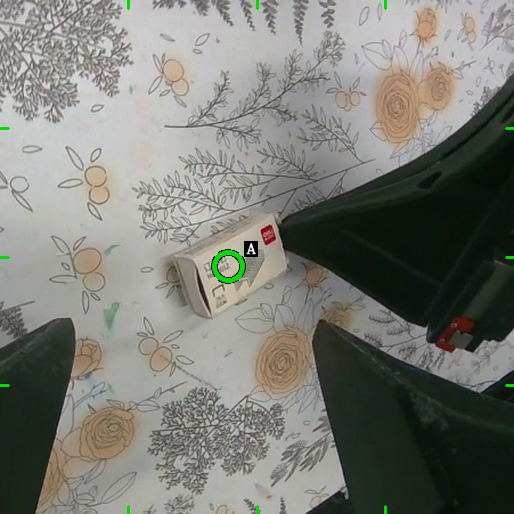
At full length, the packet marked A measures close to 5.5 cm.
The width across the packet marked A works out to 3.3 cm.
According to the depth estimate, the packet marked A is 20.7 cm from the camera.
